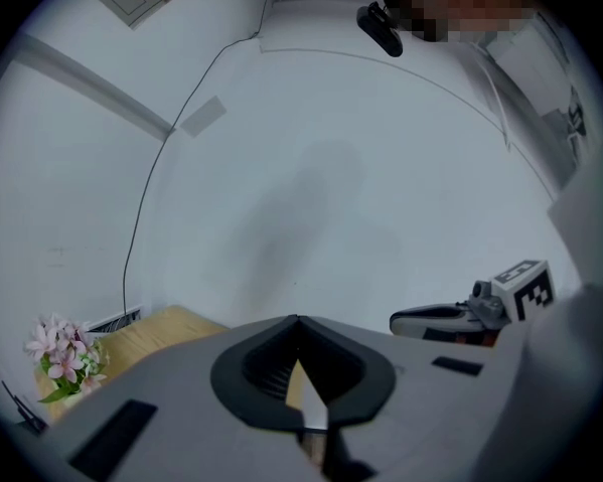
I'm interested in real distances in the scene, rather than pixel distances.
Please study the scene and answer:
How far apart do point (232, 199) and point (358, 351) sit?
0.591 metres

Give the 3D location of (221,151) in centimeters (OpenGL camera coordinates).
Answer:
(-32.3, 36.9, -52.6)

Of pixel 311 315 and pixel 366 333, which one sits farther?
pixel 311 315

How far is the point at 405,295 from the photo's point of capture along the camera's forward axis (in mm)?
503

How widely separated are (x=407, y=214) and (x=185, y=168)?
0.926 metres

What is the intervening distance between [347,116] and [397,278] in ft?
2.146

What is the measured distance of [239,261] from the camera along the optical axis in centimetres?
53.7

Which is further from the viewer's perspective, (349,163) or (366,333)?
(349,163)

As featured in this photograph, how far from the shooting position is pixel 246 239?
53.2 centimetres

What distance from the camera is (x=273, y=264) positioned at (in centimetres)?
53.0

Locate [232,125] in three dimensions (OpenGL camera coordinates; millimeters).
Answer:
(-292, 495, -520)

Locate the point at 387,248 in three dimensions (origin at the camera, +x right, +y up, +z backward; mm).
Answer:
(304, -25, -503)

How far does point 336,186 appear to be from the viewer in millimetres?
507

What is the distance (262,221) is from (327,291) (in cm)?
33.9

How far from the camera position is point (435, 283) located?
19.39 inches

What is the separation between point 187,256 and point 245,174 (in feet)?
1.364

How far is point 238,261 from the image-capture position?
0.537m

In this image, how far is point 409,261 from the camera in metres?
0.498

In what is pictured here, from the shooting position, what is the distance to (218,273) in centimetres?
54.5

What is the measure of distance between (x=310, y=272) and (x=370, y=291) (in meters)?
0.233
